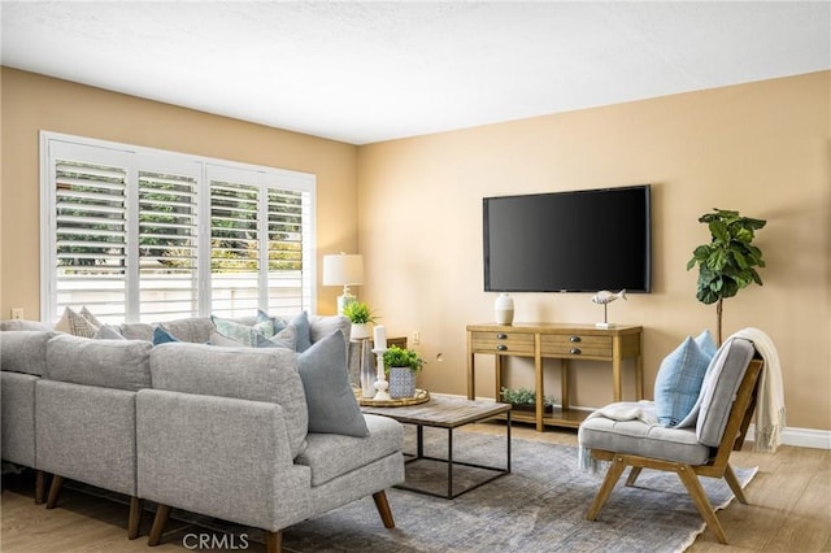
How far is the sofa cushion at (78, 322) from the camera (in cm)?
434.4
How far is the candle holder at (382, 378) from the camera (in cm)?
423.8
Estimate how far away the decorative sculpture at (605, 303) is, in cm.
544.5
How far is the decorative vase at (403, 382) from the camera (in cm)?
423.0
